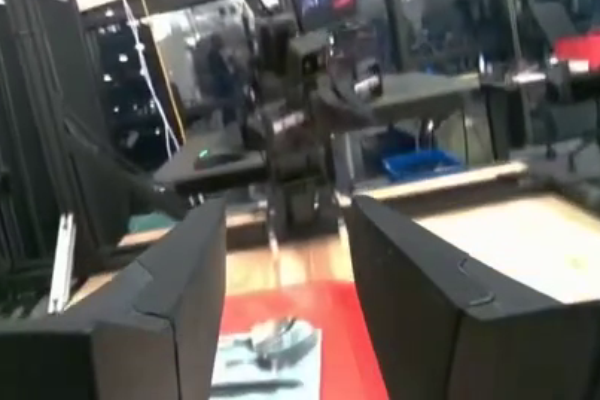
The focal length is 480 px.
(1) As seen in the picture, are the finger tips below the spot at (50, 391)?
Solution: No.
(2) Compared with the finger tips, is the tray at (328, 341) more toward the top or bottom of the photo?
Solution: The tray at (328, 341) is closer to the bottom edge than the finger tips.
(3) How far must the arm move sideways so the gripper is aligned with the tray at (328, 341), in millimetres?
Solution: 74 millimetres right.
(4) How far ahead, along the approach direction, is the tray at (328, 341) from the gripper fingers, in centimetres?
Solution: Around 27.0 centimetres forward.
